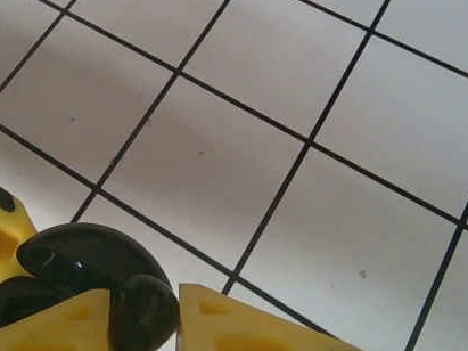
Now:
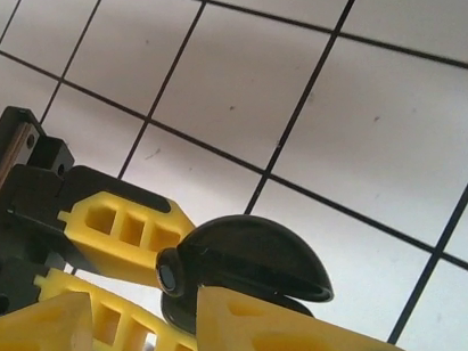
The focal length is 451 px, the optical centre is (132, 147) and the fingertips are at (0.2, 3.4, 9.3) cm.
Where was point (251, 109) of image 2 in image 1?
[91, 124]
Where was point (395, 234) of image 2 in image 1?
[203, 257]
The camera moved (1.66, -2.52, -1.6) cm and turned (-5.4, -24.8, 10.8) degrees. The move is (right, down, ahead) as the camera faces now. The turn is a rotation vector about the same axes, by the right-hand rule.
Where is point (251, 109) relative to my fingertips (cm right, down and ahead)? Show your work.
Same point in image 1: (91, 124)
Lens distortion: small
Corrected for the turn = (91, 124) rotated by (5.4, 24.8, -10.8) degrees = (284, 67)
Shift in y = 67 - 109 = -42 px
Pixels from centre = 67 - 147 = -80 px
Depth = (focal length × move down - pixels from centre × move ahead) / shift = (451 × (-2.52) - (-80) × (-1.6)) / (-42) = (-1136.52 - 128) / (-42) = -1264.52 / (-42) = 30.1 cm
Right of the camera = (x - centre x) × depth / focal length = (251 - 132) × 30.1 / 451 = 7.9 cm
Down from the camera = (y - centre y) × depth / focal length = (109 - 147) × 30.1 / 451 = -2.5 cm
From the fingertips = (right, down, depth) - fingertips = (7.9, -2.5, 30.1) - (0.2, 3.4, 9.3) = (7.7, -5.9, 20.8) cm
Between the fingers? no
